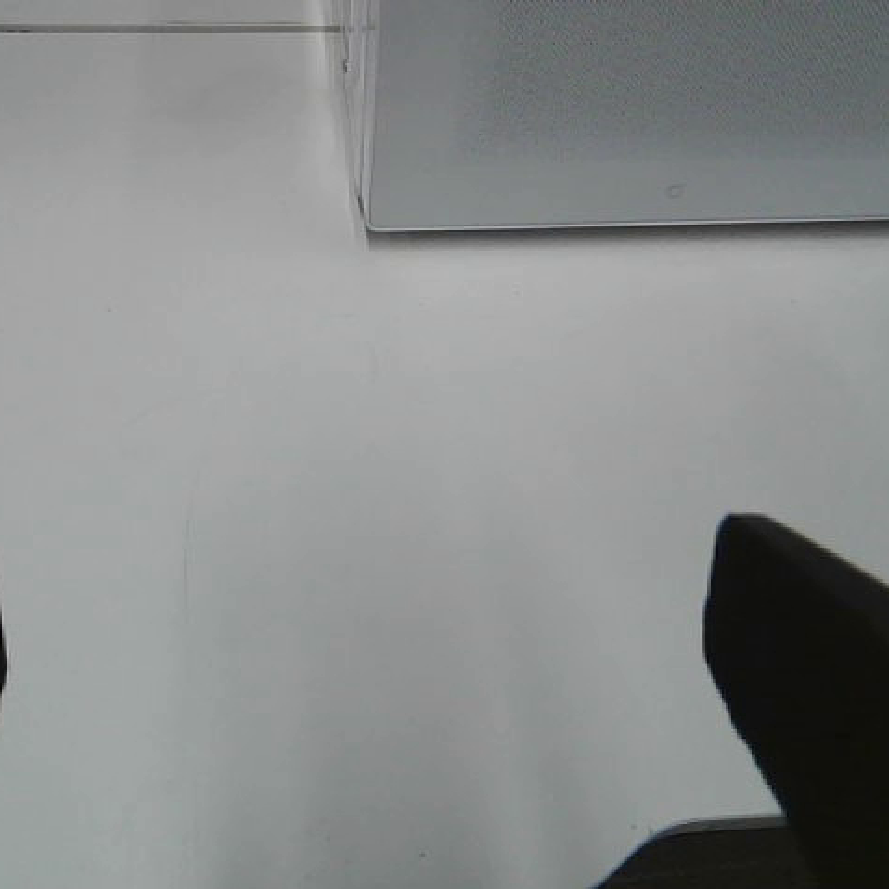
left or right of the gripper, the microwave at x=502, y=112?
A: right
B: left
A
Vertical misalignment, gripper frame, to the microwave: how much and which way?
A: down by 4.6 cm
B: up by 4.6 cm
B
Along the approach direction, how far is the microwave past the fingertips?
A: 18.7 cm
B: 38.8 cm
B
